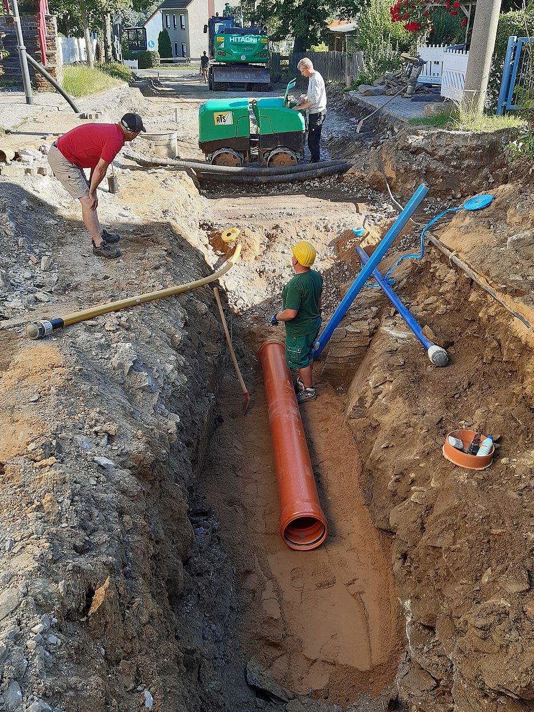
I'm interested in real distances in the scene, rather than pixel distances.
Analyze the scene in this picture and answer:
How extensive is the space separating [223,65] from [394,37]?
766 cm

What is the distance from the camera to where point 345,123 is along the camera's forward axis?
610 inches

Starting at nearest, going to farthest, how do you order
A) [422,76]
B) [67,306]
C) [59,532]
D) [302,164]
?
[59,532], [67,306], [302,164], [422,76]

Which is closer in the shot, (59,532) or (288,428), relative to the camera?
(59,532)

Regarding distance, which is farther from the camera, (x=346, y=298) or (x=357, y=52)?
(x=357, y=52)

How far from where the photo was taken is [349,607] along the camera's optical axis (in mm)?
4446

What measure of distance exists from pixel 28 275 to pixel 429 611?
15.3 feet

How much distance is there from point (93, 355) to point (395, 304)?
3297mm

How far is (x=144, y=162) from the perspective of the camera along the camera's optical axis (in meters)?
10.7

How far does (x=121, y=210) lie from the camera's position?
8.02 metres

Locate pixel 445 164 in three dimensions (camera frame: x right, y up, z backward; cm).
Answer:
(303, 326, -976)

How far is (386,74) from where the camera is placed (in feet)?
54.3

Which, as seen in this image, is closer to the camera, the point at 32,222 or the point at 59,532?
the point at 59,532

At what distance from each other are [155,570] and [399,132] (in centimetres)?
976

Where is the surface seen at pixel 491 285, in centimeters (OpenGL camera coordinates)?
(202, 64, -516)

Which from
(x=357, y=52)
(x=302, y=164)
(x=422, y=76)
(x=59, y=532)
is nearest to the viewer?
(x=59, y=532)

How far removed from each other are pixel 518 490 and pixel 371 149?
9.62 meters

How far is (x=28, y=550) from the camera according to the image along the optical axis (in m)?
2.81

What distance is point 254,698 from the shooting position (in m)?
3.81

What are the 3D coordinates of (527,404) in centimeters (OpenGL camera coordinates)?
(199, -37, -436)

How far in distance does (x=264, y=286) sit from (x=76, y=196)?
3.26 m

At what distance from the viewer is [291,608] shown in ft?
14.6

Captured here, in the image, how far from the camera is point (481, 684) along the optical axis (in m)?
3.26
